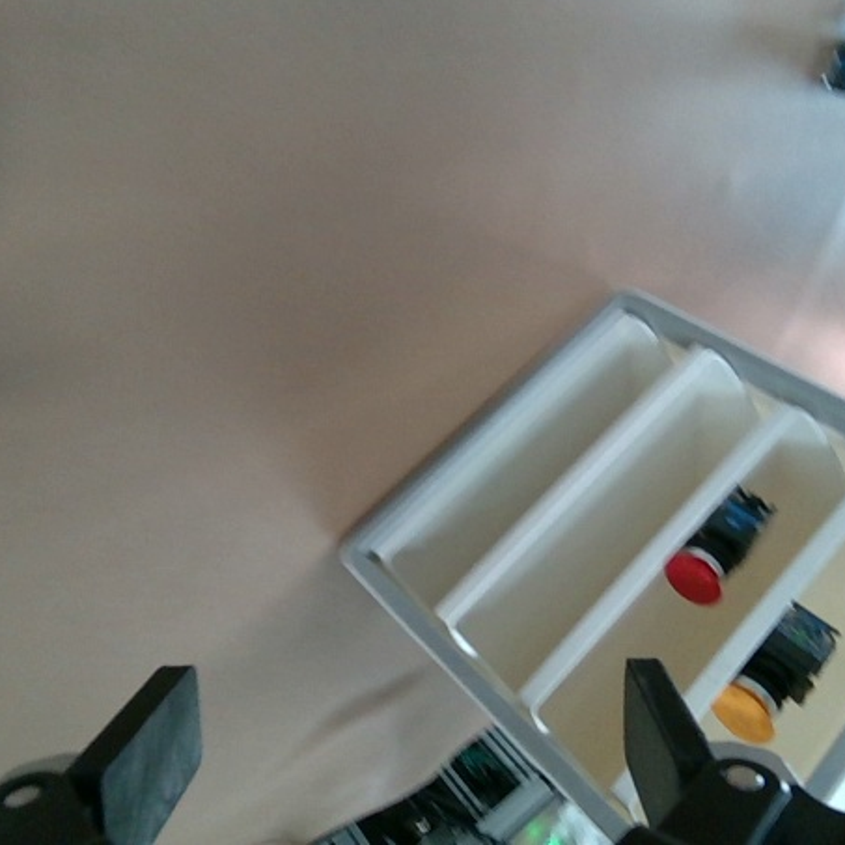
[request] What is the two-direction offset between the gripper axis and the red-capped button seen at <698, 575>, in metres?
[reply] right by 0.152; down by 0.063
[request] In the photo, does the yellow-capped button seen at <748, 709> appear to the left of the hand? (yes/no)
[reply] No
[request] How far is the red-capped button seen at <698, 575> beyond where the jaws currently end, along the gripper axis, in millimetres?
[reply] 264
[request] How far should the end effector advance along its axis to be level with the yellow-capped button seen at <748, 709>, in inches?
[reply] 9.4
